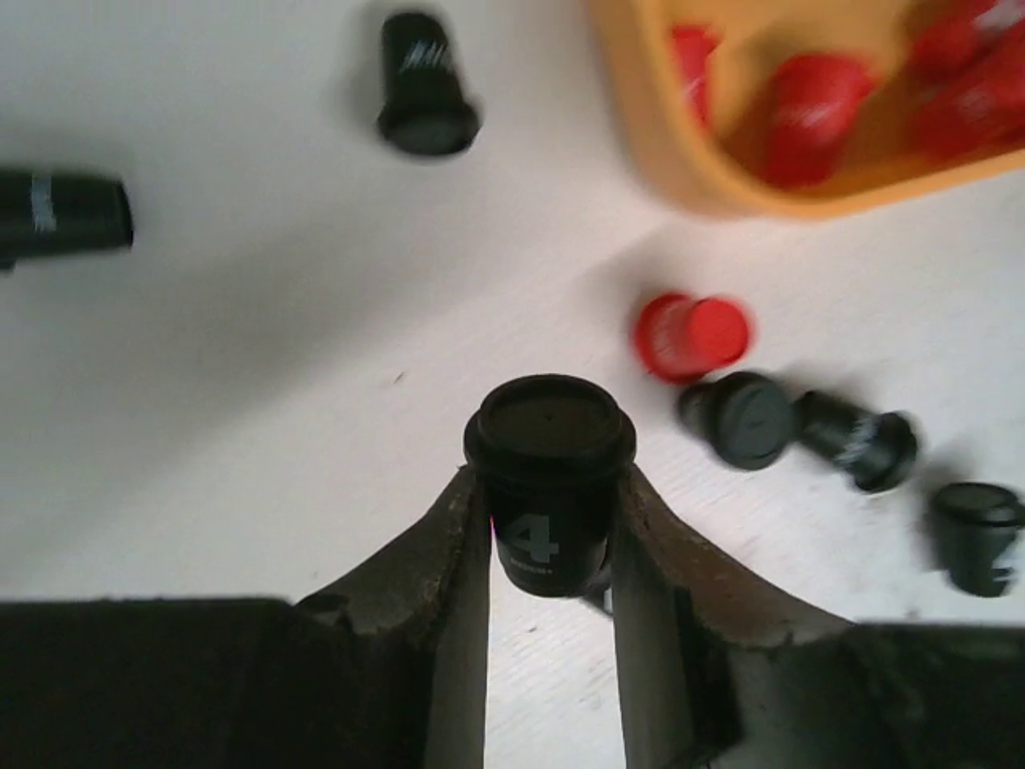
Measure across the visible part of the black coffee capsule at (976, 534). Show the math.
Physical span ≈ 4.7 cm
Edge pixels: (976, 483), (976, 595)
Apparent span = 595 - 483 = 112 px
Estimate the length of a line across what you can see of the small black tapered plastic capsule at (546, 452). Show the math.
Physical span ≈ 4.7 cm
Edge pixels: (511, 581), (568, 377)
Apparent span = √((568 - 511)² + (581 - 377)²) = 212 px
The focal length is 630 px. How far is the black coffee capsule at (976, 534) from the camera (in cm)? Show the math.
Depth = focal length × physical span / apparent span = 630 × 4.7 / 112 = 26.4 cm
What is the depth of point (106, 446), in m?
0.221
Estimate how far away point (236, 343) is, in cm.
22.6
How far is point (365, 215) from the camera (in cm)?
23.1
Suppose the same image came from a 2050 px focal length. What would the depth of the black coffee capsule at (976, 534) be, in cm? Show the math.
Depth = focal length × physical span / apparent span = 2050 × 4.7 / 112 = 86.0 cm
